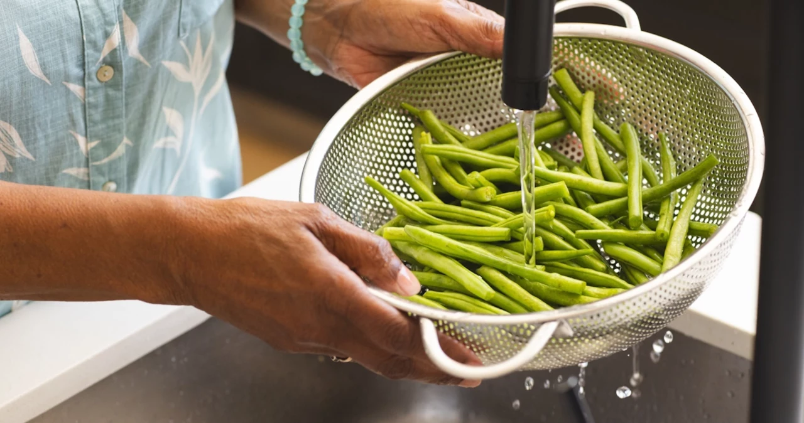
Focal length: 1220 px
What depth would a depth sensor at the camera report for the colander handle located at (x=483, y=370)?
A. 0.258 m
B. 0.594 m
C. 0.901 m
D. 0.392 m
B.
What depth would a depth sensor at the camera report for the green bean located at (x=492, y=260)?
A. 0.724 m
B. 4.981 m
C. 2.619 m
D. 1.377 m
A.
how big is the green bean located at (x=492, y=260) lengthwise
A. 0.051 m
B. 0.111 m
B.
